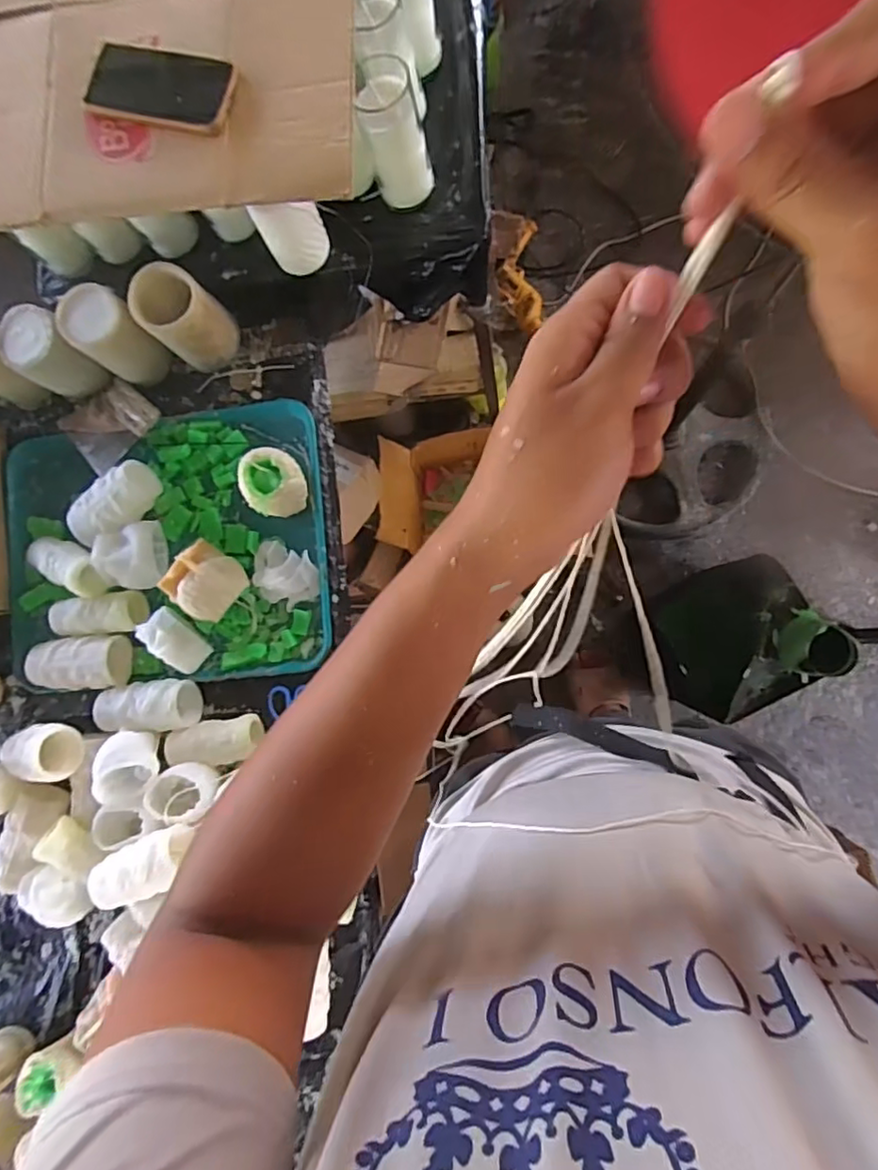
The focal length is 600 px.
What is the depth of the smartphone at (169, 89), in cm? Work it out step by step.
Edges: (91, 74), (231, 100)
Real span across the line of sight ≈ 14.7 cm
Span in pixels = sqrt((231 - 91)^2 + (100 - 74)^2) = 142 px
Depth = focal length * real span / span in pixels = 600 * 14.7 / 142 = 62.1 cm
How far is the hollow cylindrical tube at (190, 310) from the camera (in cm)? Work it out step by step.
Edges: (135, 273), (230, 362)
Real span across the line of sight ≈ 16.2 cm
Span in pixels = sqrt((230 - 135)^2 + (362 - 273)^2) = 130 px
Depth = focal length * real span / span in pixels = 600 * 16.2 / 130 = 74.8 cm
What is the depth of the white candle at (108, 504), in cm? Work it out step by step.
Edges: (71, 533), (155, 473)
Real span across the line of sight ≈ 13.1 cm
Span in pixels = sqrt((155 - 71)^2 + (533 - 473)^2) = 103 px
Depth = focal length * real span / span in pixels = 600 * 13.1 / 103 = 76.3 cm
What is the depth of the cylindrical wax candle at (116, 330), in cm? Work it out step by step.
Edges: (66, 292), (157, 383)
Real span across the line of sight ≈ 16.2 cm
Span in pixels = sqrt((157 - 66)^2 + (383 - 292)^2) = 129 px
Depth = focal length * real span / span in pixels = 600 * 16.2 / 129 = 75.3 cm
